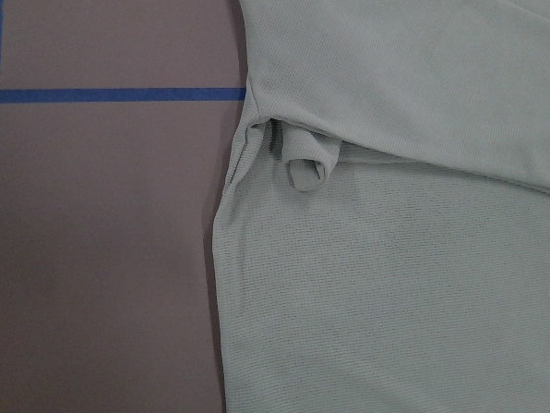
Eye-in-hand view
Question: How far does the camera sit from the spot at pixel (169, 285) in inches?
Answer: 11.4in

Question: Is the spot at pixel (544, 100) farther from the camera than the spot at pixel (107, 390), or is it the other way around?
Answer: the spot at pixel (544, 100)

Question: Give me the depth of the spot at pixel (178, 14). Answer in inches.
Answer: 12.8in

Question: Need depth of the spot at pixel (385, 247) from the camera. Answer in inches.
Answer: 12.3in

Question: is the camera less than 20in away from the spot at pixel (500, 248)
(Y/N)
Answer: Y

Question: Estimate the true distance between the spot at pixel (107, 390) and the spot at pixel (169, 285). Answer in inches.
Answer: 3.0in

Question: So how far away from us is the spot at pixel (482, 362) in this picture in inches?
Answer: 12.1in

